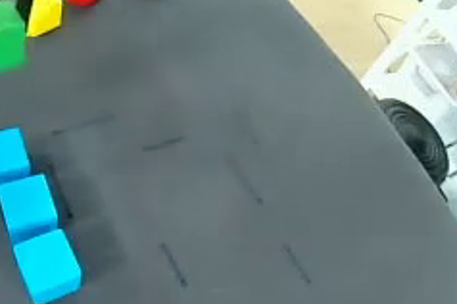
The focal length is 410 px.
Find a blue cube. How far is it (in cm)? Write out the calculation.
Location: (47, 258)
Edges: (38, 237), (60, 297)
Span in pixels = √((60 − 38)² + (297 − 237)²) = 64 px
Real span ≈ 3.5 cm
Depth = focal length × real span ÷ span in pixels = 410 × 3.5 ÷ 64 = 22.4 cm
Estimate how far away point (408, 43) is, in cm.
132.4
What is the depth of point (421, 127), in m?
1.075
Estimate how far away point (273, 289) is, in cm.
27.2
